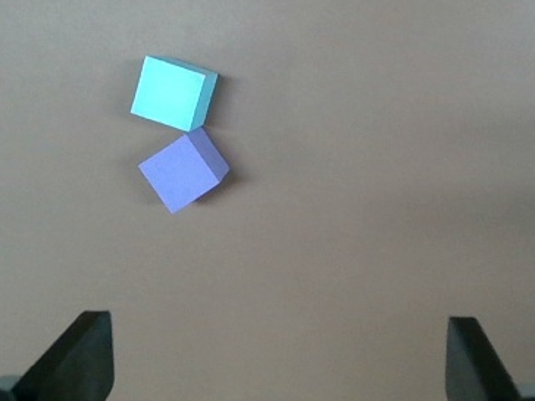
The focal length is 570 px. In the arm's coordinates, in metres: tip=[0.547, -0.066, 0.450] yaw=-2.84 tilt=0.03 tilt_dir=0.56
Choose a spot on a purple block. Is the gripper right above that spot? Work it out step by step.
Purple block: pixel (188, 168)
Where the gripper would land: (320, 148)
Offset right in the picture ≈ -0.129 m
Offset up in the picture ≈ -0.010 m
Picture right, in the arm's axes = (cos(yaw), sin(yaw)) = (cos(-2.84), sin(-2.84)) = (-0.955, -0.297)
Picture up, in the arm's axes = (-sin(yaw), cos(yaw)) = (0.297, -0.955)
Move = offset right * picture right + offset up * picture up = -0.129 * (-0.955, -0.297) + (-0.010) * (0.297, -0.955) = (0.120, 0.048) m
Target = tip + move = (0.547, -0.066) + (0.120, 0.048) = (0.667, -0.018) m
Distance to move = sqrt(0.120^2 + 0.048^2) = 0.129 m
Lined up (within 0.02 m)? 0.129 >= 0.02, so no
